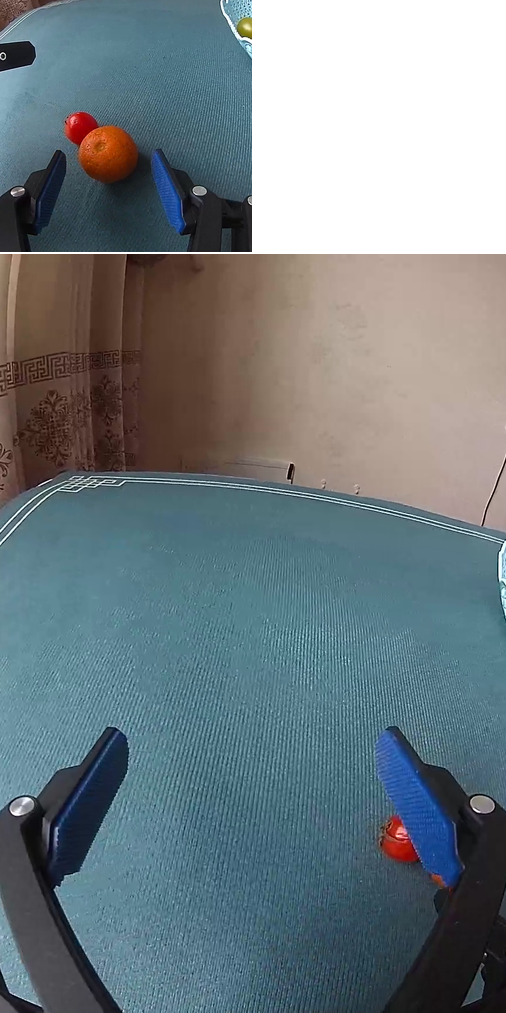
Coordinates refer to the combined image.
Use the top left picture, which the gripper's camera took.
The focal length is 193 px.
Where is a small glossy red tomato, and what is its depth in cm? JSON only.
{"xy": [79, 126], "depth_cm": 14.5}
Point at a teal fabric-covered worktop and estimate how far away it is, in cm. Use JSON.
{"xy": [172, 91], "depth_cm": 17.5}
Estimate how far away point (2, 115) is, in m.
0.206
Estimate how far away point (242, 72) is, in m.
0.170
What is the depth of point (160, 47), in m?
0.229
